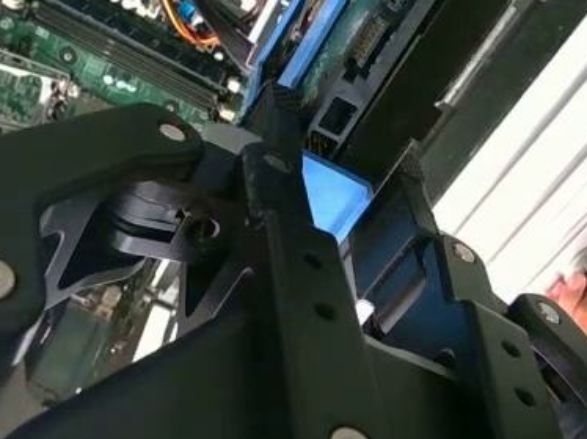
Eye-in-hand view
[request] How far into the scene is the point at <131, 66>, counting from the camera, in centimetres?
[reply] approx. 40.1 cm
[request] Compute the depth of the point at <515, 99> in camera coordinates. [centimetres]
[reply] approx. 24.4 cm
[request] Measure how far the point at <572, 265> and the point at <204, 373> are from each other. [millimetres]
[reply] approx. 481 mm
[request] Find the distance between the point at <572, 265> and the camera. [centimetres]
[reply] approx. 49.5 cm
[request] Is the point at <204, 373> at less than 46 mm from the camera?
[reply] no
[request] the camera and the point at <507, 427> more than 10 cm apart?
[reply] no
